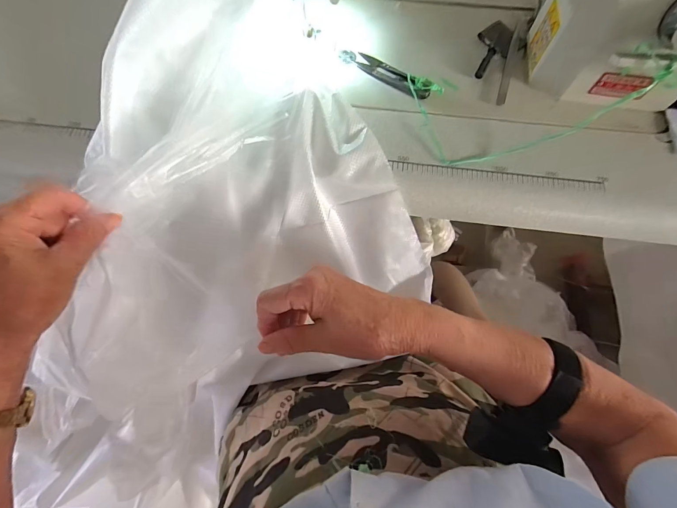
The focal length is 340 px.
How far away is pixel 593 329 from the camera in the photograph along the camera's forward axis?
85.5 cm

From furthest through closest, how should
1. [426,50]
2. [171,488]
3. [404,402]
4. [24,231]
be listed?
[171,488] > [426,50] > [404,402] > [24,231]

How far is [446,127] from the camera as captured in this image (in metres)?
0.363

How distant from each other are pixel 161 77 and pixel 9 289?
21.3 cm

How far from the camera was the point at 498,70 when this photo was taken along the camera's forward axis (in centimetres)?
38.4

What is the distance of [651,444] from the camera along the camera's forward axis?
0.781 ft

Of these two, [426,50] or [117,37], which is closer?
[117,37]

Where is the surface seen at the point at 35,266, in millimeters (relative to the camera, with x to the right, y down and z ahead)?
(-190, 8, 214)

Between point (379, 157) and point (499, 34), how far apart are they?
22.8cm

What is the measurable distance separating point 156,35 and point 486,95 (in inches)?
12.98

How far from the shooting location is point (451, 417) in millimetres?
337

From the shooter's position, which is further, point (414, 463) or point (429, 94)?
point (429, 94)

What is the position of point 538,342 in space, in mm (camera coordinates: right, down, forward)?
(160, 71, 274)

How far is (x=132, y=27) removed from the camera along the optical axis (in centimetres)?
28.0

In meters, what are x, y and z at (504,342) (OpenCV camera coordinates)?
(0.128, 0.068, 0.265)

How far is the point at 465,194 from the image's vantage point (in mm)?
347

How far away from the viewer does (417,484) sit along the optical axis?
0.242 metres

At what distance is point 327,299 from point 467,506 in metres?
0.157

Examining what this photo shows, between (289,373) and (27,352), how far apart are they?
25.5 centimetres

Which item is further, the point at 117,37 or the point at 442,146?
the point at 442,146

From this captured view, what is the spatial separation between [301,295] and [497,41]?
1.235ft

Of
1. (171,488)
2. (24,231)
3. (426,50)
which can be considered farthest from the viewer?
(171,488)

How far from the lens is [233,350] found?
369 millimetres
